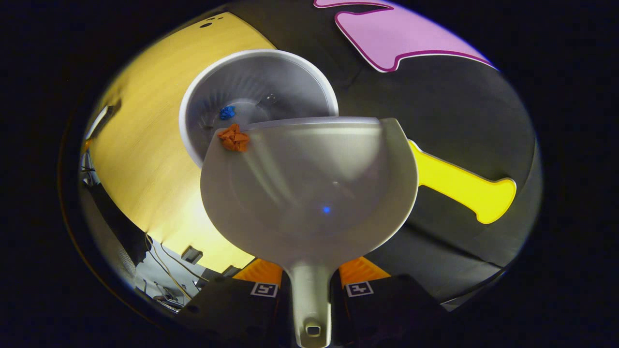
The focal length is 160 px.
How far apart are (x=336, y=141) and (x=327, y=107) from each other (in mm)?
119

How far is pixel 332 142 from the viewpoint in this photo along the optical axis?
16.5cm

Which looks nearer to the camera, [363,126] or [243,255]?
[363,126]

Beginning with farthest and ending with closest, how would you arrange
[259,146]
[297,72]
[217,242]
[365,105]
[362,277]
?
[217,242]
[365,105]
[297,72]
[259,146]
[362,277]

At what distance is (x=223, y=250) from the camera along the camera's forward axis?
1.359ft

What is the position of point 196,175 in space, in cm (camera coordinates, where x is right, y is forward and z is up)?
(-30.4, 33.3, 0.8)

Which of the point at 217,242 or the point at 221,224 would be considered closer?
the point at 221,224

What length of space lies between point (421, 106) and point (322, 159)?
20.0 cm

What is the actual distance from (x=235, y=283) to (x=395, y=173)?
0.171 metres

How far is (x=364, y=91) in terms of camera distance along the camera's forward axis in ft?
0.833

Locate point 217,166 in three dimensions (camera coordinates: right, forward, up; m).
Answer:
(-0.096, 0.141, 0.013)

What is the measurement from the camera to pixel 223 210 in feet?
0.394

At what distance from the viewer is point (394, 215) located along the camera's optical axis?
0.114 metres

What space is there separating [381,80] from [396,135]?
151mm

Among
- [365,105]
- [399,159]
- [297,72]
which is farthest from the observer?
[365,105]

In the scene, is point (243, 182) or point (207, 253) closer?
point (243, 182)

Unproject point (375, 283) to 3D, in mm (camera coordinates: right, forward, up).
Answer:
(37, 62, -68)

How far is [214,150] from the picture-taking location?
140 mm

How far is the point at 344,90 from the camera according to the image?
292 millimetres

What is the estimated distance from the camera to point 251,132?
0.167 m

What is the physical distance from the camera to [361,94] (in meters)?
0.266

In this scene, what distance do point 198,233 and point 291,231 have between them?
1.341 ft

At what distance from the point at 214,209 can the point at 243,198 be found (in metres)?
0.043
